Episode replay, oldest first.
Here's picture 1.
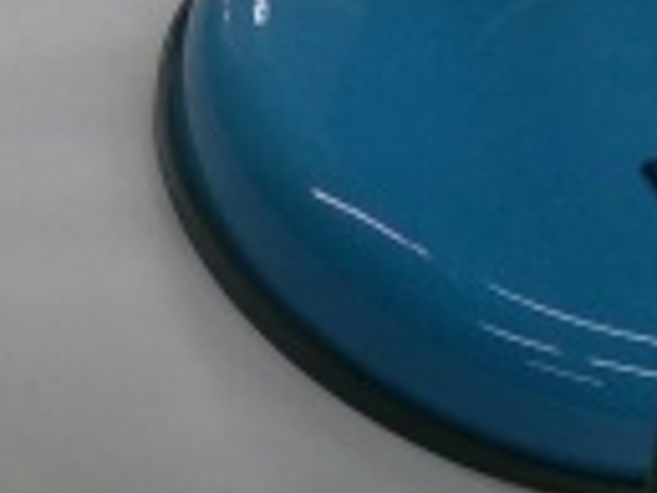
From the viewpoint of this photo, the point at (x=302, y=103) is 18.2 cm away.
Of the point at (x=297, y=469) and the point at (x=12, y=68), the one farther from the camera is the point at (x=12, y=68).
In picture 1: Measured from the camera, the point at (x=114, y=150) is 19.7 cm away.
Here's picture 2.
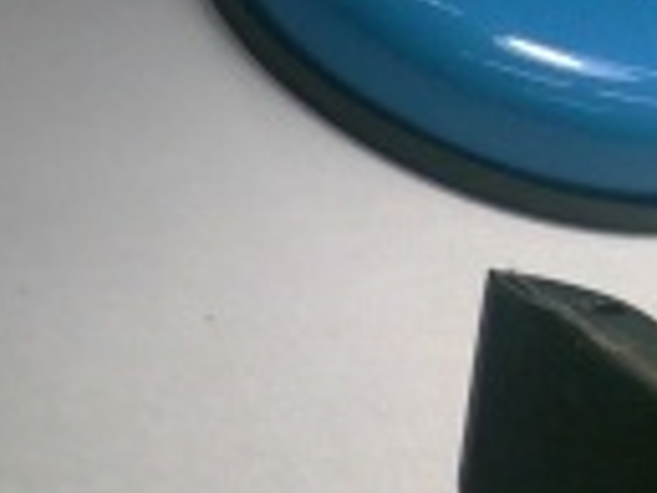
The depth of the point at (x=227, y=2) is 21.4 cm.
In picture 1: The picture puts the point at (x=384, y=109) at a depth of 18.6 cm.
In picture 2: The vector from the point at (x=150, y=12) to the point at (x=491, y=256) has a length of 7.7 cm.
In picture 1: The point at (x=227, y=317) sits 18.0 cm from the camera.
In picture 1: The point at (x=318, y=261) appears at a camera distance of 17.2 cm.
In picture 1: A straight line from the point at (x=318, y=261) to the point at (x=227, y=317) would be 1.9 cm long.
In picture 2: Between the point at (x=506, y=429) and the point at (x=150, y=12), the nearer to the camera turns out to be the point at (x=506, y=429).
